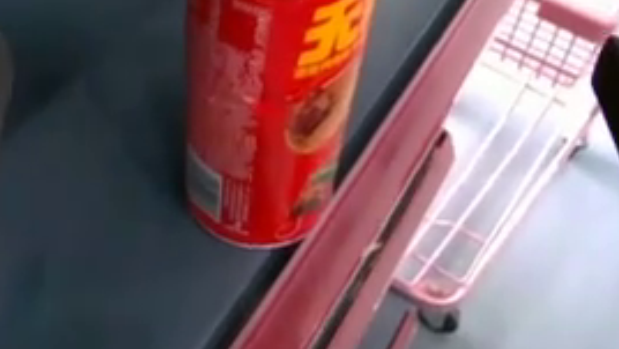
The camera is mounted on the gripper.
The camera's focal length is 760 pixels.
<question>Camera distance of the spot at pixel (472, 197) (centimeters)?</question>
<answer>150.0</answer>
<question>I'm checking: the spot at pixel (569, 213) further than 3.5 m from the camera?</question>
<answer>no</answer>
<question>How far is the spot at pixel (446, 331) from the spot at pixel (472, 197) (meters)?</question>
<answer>0.267</answer>
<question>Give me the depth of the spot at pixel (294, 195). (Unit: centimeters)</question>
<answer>31.8</answer>
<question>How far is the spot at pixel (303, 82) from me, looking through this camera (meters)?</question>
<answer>0.267</answer>
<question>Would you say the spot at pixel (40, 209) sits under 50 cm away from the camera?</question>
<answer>yes</answer>
